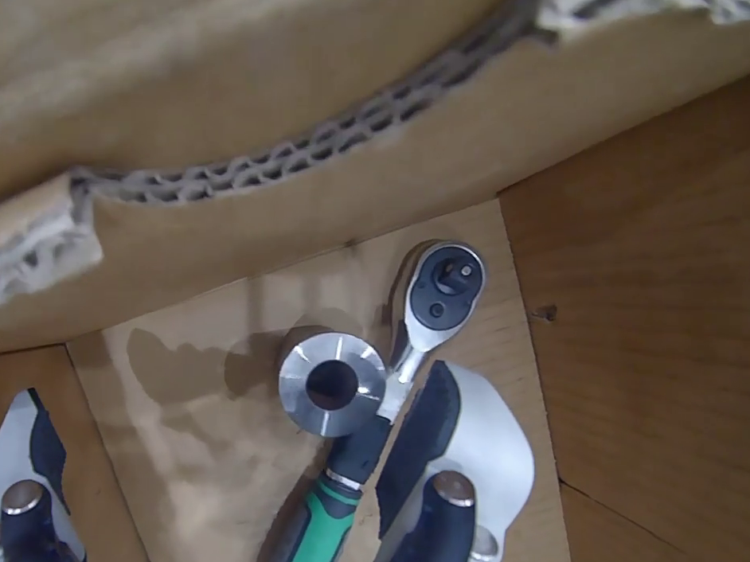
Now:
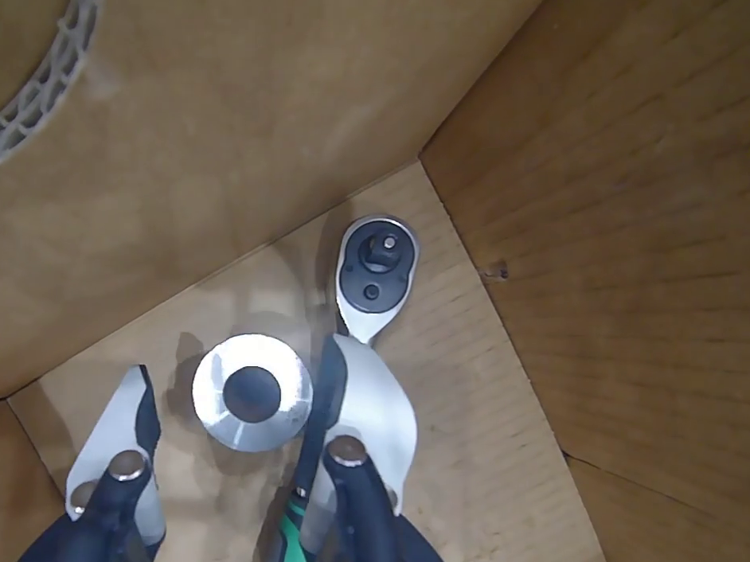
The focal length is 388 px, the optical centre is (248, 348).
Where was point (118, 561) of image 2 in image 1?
on the gripper
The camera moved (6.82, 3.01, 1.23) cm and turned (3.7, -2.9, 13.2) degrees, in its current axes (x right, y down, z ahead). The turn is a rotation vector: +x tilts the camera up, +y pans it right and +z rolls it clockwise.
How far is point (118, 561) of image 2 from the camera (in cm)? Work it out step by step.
In image 1: it moves with the camera, so can't triangulate
Estimated depth ~ 7.2 cm
